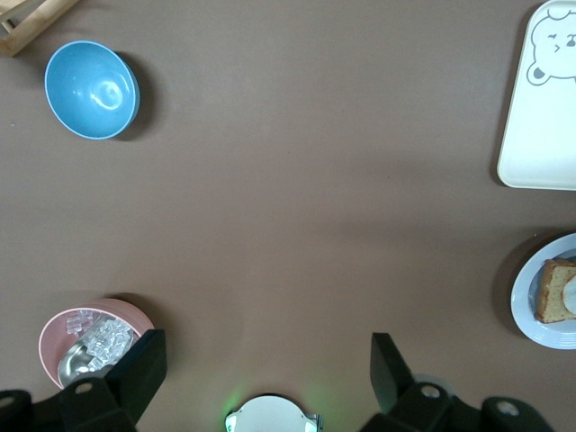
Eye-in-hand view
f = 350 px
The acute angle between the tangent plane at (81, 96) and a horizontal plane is 32°.
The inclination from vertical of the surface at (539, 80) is 90°.
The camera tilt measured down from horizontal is 74°.
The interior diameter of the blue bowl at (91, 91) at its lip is 12.3 cm.
